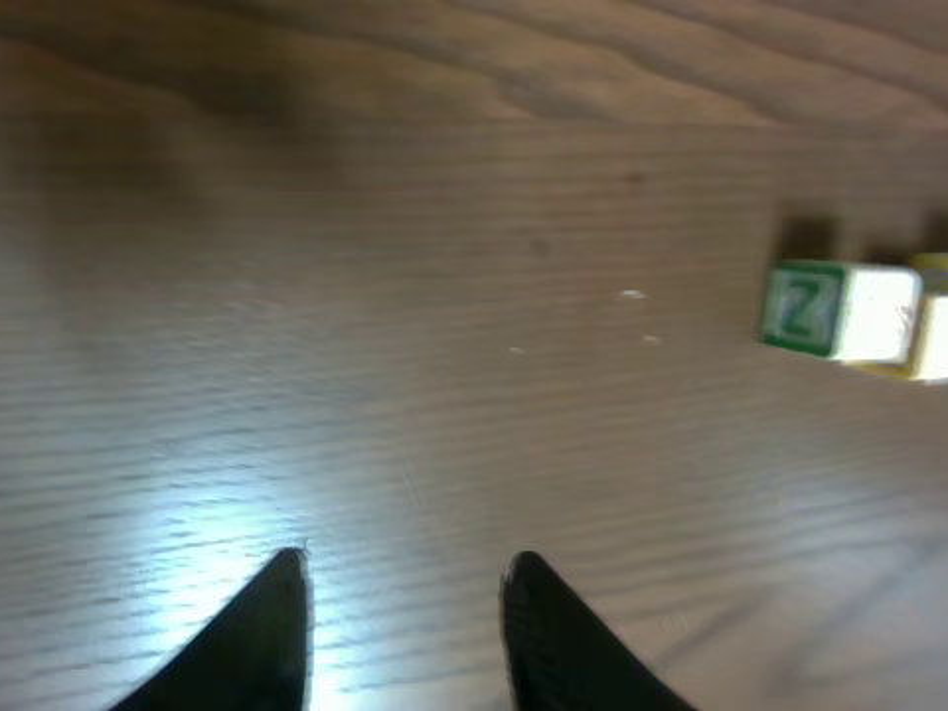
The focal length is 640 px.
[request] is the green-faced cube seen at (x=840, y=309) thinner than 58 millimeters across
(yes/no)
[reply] yes
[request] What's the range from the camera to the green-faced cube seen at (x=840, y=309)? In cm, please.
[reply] 20.0 centimeters
